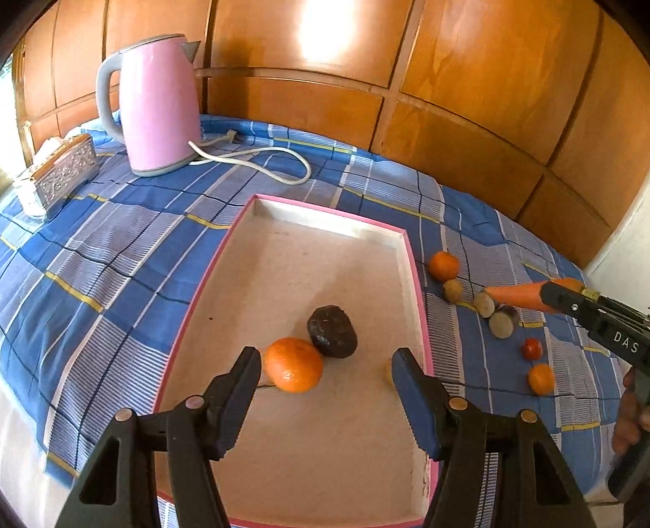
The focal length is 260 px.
- How much distance separates the camera from pixel x=215, y=471? In centimeters, please.
- 11.6 centimeters
- Pixel x=431, y=271 or pixel x=260, y=481, which one's closer?
- Pixel x=260, y=481
- Pixel x=211, y=323 or pixel x=174, y=239: which one is nearer the camera?
- Pixel x=211, y=323
- Compute the depth of pixel x=132, y=229 in camera coordinates. In centimeters, please.
- 25.4 centimeters
- Could you estimate how far pixel x=286, y=261 is from the camera? In centimeters, please.
- 25.9 centimeters
